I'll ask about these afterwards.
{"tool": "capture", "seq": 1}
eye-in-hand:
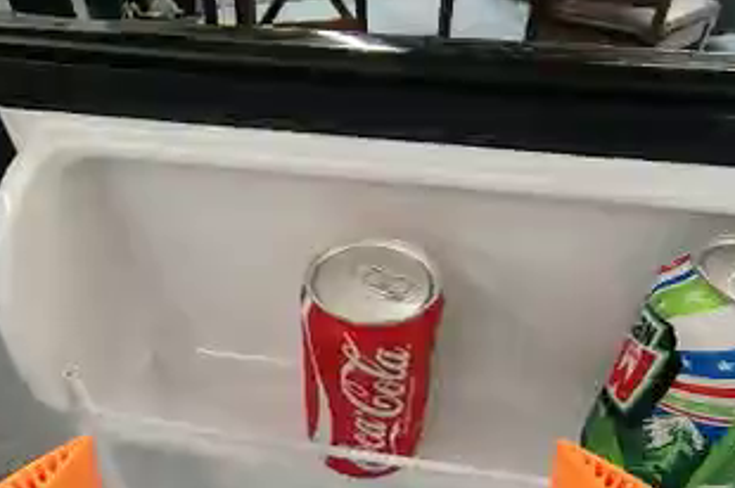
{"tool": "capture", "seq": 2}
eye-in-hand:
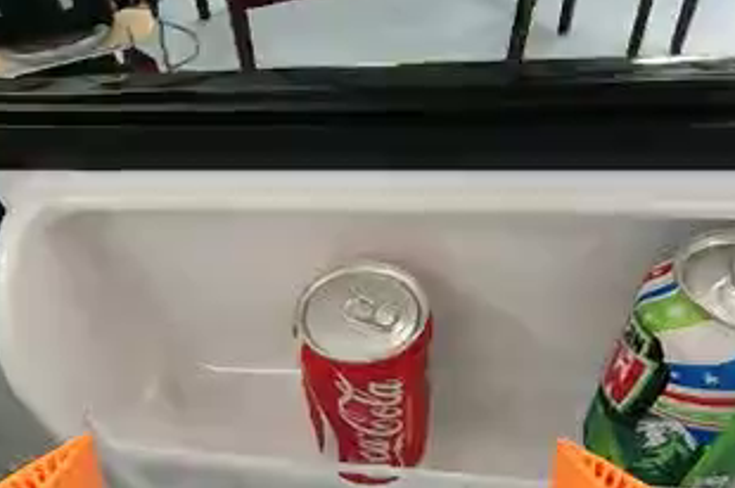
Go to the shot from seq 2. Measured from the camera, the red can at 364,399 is 22.5cm away.
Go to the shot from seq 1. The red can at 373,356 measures 5.2cm across.
